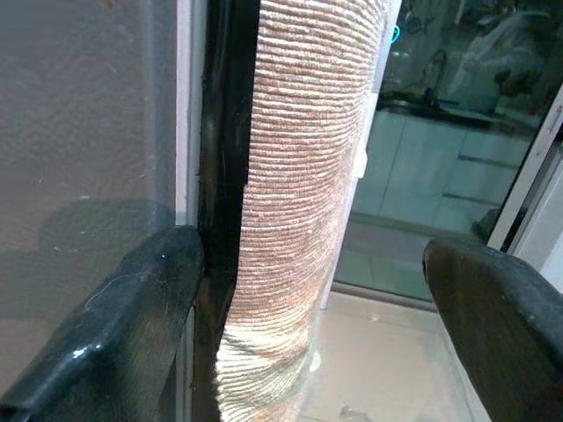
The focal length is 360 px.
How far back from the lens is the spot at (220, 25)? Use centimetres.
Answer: 7.1 cm
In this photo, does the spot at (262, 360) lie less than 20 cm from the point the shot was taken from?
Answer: yep
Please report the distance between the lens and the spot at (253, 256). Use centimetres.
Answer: 9.6 cm
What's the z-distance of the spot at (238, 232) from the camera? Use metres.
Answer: 0.090 m
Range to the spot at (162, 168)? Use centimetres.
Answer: 8.9 cm
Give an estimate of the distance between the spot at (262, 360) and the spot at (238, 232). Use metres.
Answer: 0.049 m
